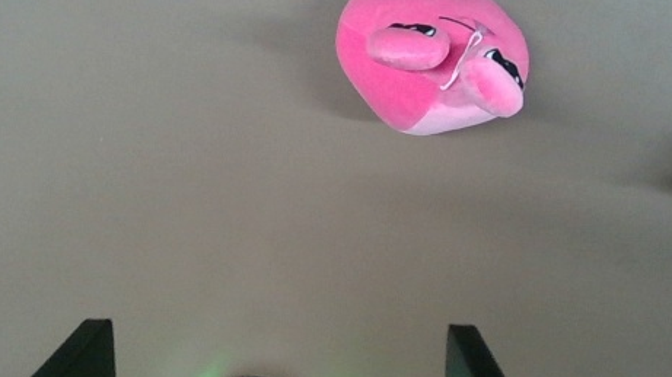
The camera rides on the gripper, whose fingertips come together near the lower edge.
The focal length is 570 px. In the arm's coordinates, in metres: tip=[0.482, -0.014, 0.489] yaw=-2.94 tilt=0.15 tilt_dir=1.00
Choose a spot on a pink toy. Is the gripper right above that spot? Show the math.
Pink toy: pixel (429, 74)
Where the gripper would land: (351, 117)
Error right in the image ~ 0.071 m
Error up in the image ~ 0.059 m
Image right, in the arm's axes = (cos(yaw), sin(yaw)) = (cos(-2.94), sin(-2.94)) = (-0.980, -0.200)
Image up, in the arm's axes = (-sin(yaw), cos(yaw)) = (0.200, -0.980)
Move = error right * image right + error up * image up = 0.071 * (-0.980, -0.200) + 0.059 * (0.200, -0.980) = (-0.058, -0.072) m
Target = tip + move = (0.482, -0.014) + (-0.058, -0.072) = (0.424, -0.086) m
Distance to move = sqrt((-0.058)**2 + (-0.072)**2) = 0.092 m
Lined up (within 0.02 m)? 0.092 >= 0.02, so no
